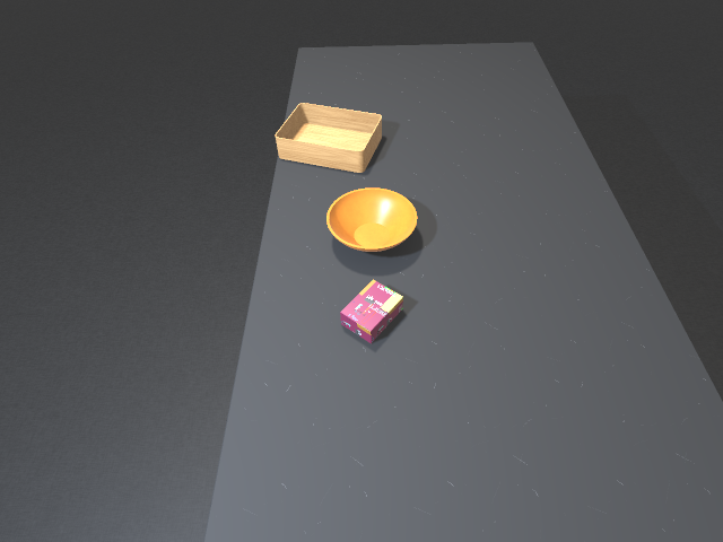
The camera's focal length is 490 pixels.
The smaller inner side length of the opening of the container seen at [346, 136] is 153 mm.
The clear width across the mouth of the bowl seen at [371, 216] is 162 mm.
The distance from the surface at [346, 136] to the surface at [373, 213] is 306 mm.
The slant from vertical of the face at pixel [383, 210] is 48 degrees.
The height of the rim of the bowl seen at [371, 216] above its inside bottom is 49 mm.
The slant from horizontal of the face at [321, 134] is 0 degrees.
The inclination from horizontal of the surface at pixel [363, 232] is 1 degree.
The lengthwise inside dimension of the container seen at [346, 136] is 208 mm.
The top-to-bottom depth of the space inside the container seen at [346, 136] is 55 mm.
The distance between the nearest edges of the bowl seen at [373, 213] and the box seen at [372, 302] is 59 mm.
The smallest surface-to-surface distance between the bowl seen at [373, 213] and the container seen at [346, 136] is 120 mm.
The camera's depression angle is 48 degrees.
